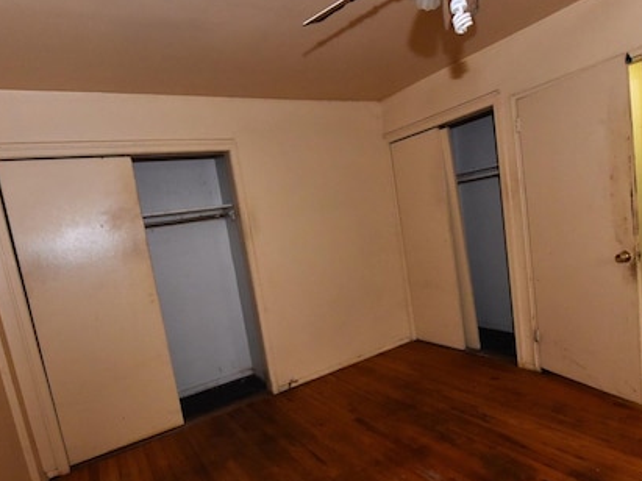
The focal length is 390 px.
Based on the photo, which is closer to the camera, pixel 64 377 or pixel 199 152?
pixel 64 377

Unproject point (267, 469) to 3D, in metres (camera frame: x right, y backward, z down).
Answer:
(-0.31, -2.24, 1.36)

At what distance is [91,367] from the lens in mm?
2686

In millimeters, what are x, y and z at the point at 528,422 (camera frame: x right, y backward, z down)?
(1267, -2245, 1111)

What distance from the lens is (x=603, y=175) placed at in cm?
233

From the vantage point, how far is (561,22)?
249cm

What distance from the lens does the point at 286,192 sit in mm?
3456

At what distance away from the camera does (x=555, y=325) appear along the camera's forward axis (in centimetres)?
272

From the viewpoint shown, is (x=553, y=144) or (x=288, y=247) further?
(x=288, y=247)

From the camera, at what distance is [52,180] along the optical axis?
8.72 feet

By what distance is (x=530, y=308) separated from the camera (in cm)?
290

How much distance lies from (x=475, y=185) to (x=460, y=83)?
1.04m

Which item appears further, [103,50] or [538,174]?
[538,174]

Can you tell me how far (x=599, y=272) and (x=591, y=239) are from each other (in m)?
0.21

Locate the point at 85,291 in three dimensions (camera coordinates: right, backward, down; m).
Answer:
(-1.57, -2.70, 0.36)

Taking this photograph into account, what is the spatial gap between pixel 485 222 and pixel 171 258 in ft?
9.73

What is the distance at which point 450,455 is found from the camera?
2.06 meters

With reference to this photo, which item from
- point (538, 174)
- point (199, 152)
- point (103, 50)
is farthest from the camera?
point (199, 152)

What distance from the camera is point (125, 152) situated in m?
2.87

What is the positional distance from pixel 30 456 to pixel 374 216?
124 inches

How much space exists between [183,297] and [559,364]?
3163mm

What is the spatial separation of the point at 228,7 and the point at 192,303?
2.51 m

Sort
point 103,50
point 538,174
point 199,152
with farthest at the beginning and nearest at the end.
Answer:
point 199,152, point 538,174, point 103,50
